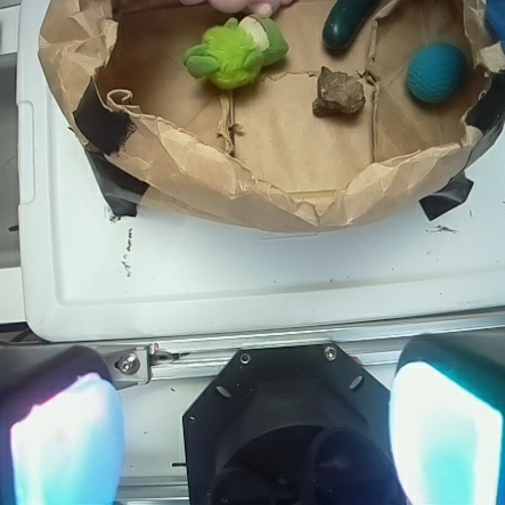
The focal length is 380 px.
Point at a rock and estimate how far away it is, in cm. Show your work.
Pixel: (341, 94)
Opposite edges: (317, 90), (364, 102)
Size in the image = √((364 - 317)² + (102 - 90)²) = 49 px
Real size ≈ 3.4 cm
Depth = focal length · real size / size in the image = 380 · 3.4 / 49 = 26.4 cm
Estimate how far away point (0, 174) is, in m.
0.369
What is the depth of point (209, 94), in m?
0.289
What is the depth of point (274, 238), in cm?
28.3
